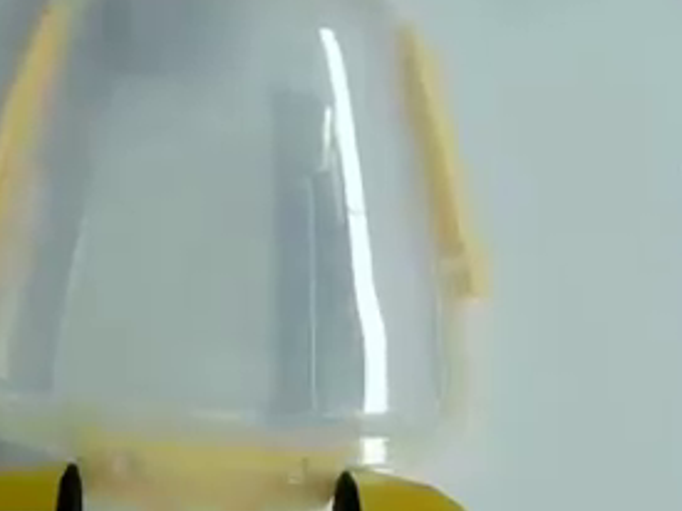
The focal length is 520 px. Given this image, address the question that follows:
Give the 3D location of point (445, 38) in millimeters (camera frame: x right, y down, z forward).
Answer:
(81, -152, 350)

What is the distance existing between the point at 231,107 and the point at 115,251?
0.094m

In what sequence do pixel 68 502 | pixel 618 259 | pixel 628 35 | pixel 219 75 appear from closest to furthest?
pixel 68 502, pixel 219 75, pixel 618 259, pixel 628 35

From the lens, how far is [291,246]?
0.727ft

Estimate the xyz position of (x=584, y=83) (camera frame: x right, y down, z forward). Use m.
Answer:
(0.205, -0.134, 0.379)

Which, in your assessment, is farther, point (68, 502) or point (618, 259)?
point (618, 259)

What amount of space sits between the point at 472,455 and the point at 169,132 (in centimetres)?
20.1

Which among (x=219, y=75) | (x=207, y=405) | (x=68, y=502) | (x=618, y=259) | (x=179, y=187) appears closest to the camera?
(x=68, y=502)

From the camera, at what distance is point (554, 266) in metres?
0.275

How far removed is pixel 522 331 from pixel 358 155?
11.8cm

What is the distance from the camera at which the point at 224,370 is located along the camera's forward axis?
7.88 inches

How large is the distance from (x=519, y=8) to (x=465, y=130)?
0.195 meters

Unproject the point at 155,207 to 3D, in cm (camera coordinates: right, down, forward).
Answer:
(-7.8, -2.1, 21.1)

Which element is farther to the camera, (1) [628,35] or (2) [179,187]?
(1) [628,35]

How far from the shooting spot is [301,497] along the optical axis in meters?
0.116

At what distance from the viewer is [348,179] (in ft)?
0.797

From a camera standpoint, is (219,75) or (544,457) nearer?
(544,457)

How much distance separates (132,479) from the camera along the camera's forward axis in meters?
0.108

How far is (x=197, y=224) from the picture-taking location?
215mm

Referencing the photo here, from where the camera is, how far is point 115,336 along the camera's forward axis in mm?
193

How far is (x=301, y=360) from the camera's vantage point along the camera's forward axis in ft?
0.689

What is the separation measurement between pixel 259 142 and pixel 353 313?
93mm

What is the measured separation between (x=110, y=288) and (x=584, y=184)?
0.287 meters
